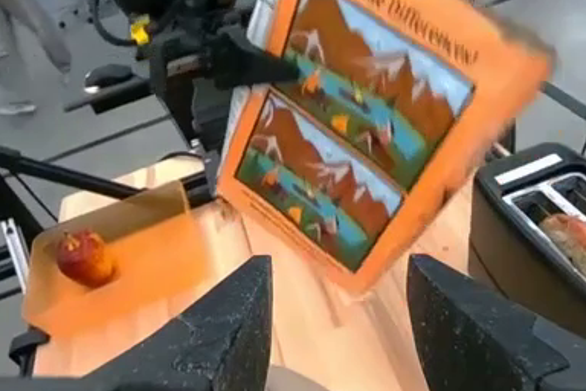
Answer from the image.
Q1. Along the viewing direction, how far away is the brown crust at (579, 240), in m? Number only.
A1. 0.42

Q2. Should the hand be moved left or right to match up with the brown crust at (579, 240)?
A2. right

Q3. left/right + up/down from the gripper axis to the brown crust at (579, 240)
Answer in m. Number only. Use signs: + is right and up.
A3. 0.23, -0.13

